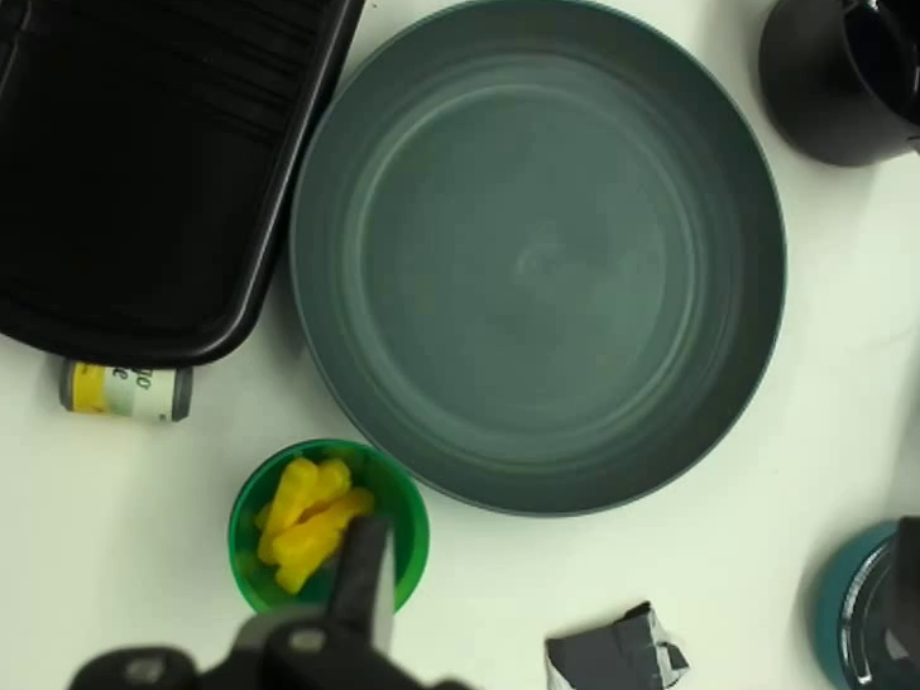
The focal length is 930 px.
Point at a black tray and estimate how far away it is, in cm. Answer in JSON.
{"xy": [89, 173], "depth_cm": 42.1}
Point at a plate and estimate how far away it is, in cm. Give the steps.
Position in the image: (532, 260)
Opposite edges: (290, 255), (785, 255)
Size in pixels = 785 − 290 = 495 px
Actual size ≈ 25.1 cm
Depth = focal length × actual size ÷ size in pixels = 930 × 25.1 ÷ 495 = 47.2 cm
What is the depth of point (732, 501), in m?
0.511
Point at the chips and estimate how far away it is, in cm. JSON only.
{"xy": [296, 513], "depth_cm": 39.0}
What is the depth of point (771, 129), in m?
0.517
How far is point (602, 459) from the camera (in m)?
0.478
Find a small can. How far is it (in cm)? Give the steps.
Position in the image: (128, 389)
Opposite edges: (58, 387), (190, 397)
Size in pixels = √((190 − 58)² + (397 − 387)²) = 132 px
Actual size ≈ 5.5 cm
Depth = focal length × actual size ÷ size in pixels = 930 × 5.5 ÷ 132 = 38.8 cm
